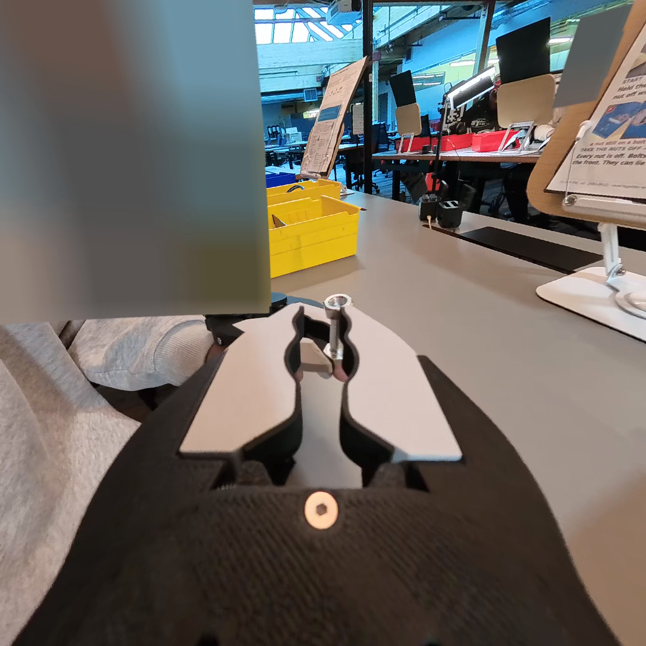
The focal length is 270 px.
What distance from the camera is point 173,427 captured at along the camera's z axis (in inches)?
2.74

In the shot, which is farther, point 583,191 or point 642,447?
point 583,191

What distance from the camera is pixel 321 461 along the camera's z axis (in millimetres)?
244

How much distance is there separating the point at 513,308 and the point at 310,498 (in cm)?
44.7

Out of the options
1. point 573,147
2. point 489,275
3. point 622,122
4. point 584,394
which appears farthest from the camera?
point 489,275

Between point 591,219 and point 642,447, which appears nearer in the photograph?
point 642,447

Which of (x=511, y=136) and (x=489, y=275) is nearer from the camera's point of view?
(x=489, y=275)

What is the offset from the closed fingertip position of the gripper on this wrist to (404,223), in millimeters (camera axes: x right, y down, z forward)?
(240, -285, 647)

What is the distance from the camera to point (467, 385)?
0.965ft

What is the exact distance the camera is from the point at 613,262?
387 mm

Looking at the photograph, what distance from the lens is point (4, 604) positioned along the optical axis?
0.147 meters

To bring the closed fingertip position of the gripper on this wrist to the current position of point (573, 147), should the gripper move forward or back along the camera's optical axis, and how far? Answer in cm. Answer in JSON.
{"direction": "forward", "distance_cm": 18.3}

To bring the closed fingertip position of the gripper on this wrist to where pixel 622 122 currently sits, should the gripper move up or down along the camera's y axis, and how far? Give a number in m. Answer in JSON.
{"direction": "up", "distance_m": 0.210}

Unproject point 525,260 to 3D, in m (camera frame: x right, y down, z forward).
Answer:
(0.392, -0.121, 0.526)

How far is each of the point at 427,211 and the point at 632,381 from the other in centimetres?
62.1

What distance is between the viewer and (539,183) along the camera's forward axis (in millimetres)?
365

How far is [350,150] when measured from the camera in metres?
4.059

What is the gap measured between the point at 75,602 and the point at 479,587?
62 mm

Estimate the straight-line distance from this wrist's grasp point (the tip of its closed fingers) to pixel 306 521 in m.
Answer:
0.106

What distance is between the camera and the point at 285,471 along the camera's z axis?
0.240 m

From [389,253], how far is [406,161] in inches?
100.17

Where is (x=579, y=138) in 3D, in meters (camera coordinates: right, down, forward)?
(0.301, -0.217, 0.318)

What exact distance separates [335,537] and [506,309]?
0.444 meters

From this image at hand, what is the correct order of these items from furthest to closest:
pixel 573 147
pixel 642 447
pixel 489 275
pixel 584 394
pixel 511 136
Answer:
pixel 511 136, pixel 489 275, pixel 573 147, pixel 584 394, pixel 642 447

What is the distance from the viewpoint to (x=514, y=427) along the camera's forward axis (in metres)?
0.249

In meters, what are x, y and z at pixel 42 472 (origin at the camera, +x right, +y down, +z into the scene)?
(-0.205, 0.110, 0.199)

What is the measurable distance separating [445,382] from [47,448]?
311 millimetres
